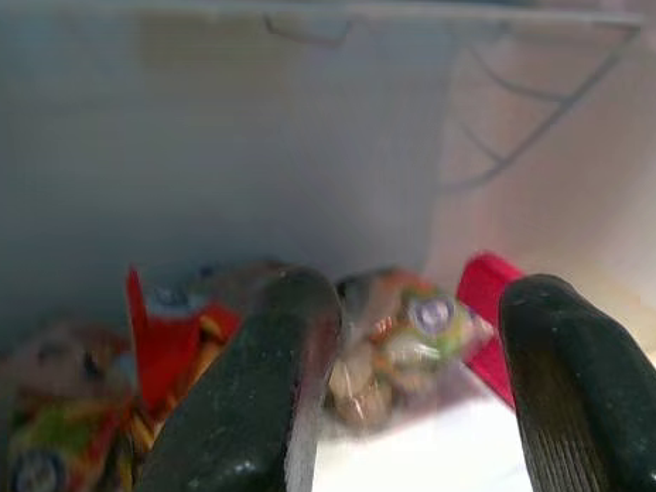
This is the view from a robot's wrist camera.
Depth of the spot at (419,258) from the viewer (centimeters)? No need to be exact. approximately 41 cm
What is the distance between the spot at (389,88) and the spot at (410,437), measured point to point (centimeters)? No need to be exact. approximately 21 cm
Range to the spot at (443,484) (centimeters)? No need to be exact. approximately 25 cm
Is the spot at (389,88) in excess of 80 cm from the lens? nope
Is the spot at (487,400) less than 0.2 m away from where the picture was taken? nope
